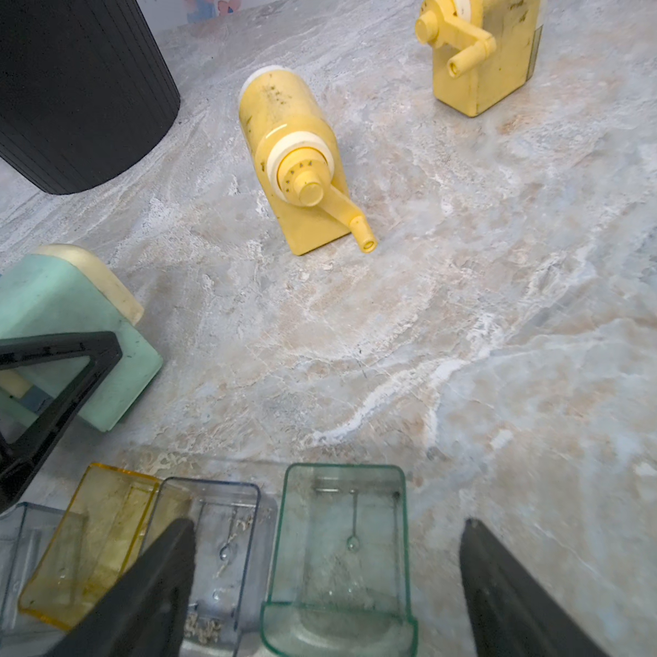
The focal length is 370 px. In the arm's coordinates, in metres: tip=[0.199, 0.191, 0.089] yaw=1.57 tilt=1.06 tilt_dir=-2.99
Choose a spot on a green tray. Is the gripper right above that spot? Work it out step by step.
Green tray: pixel (343, 545)
Spot straight below the gripper: (382, 557)
Error right in the image ≈ -0.018 m
Error up in the image ≈ 0.005 m
Image right, in the arm's axes = (cos(yaw), sin(yaw)) = (cos(1.57), sin(1.57)) = (0.001, 1.000)
Image up, in the arm's axes = (-sin(yaw), cos(yaw)) = (-1.000, 0.001)
Move = error right * image right + error up * image up = -0.018 * (0.001, 1.000) + 0.005 * (-1.000, 0.001) = (-0.005, -0.018) m
Goal = tip + move = (0.199, 0.191) + (-0.005, -0.018) = (0.194, 0.173) m
Length of the move = sqrt((-0.005)^2 + (-0.018)^2) = 0.019 m
Lined up (within 0.02 m)? 0.019 < 0.02, so yes
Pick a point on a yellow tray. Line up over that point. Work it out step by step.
Yellow tray: pixel (88, 540)
Spot straight below the gripper: (382, 557)
Error right in the image ≈ -0.152 m
Error up in the image ≈ 0.008 m
Image right, in the arm's axes = (cos(yaw), sin(yaw)) = (cos(1.57), sin(1.57)) = (0.001, 1.000)
Image up, in the arm's axes = (-sin(yaw), cos(yaw)) = (-1.000, 0.001)
Move = error right * image right + error up * image up = -0.152 * (0.001, 1.000) + 0.008 * (-1.000, 0.001) = (-0.008, -0.152) m
Goal = tip + move = (0.199, 0.191) + (-0.008, -0.152) = (0.191, 0.039) m
Length of the move = sqrt((-0.008)^2 + (-0.152)^2) = 0.152 m
Lined up already (within 0.02 m)? 0.152 >= 0.02, so no
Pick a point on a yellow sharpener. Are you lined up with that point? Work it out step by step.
Yellow sharpener: pixel (302, 165)
Spot straight below the gripper: (382, 557)
Error right in the image ≈ -0.018 m
Error up in the image ≈ 0.156 m
Image right, in the arm's axes = (cos(yaw), sin(yaw)) = (cos(1.57), sin(1.57)) = (0.001, 1.000)
Image up, in the arm's axes = (-sin(yaw), cos(yaw)) = (-1.000, 0.001)
Move = error right * image right + error up * image up = -0.018 * (0.001, 1.000) + 0.156 * (-1.000, 0.001) = (-0.156, -0.018) m
Goal = tip + move = (0.199, 0.191) + (-0.156, -0.018) = (0.043, 0.173) m
Length of the move = sqrt((-0.156)^2 + (-0.018)^2) = 0.157 m
Lined up (within 0.02 m)? 0.157 >= 0.02, so no
